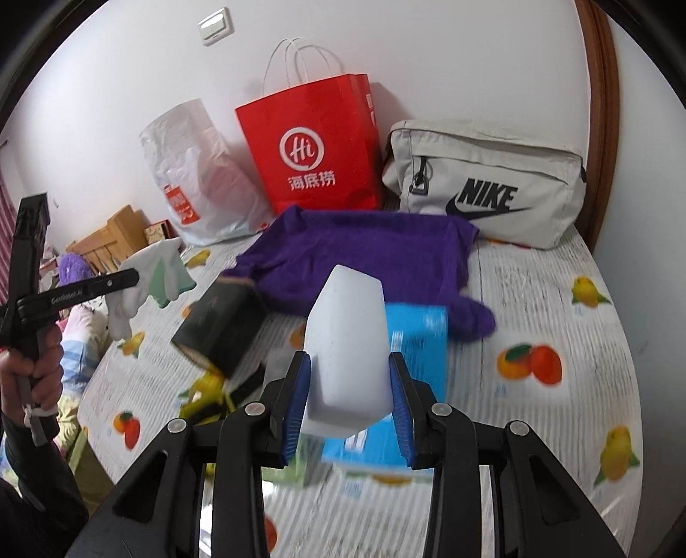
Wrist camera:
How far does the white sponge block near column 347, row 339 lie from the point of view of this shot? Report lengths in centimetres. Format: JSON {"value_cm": 12}
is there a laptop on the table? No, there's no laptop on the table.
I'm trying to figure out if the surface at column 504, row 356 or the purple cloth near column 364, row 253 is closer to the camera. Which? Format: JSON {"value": "surface at column 504, row 356"}
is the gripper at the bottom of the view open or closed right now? It's partly open, with its jaws held apart around a white object.
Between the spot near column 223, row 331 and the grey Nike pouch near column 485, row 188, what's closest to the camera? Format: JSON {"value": "spot near column 223, row 331"}
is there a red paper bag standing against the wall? Yes, a red paper bag is leaning against the wall at the back of the table.
